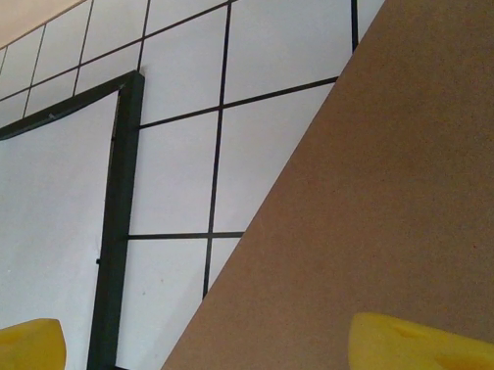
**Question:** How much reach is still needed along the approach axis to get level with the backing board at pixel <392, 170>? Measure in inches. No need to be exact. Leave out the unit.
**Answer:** 5

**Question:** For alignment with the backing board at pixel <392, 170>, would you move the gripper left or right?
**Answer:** right

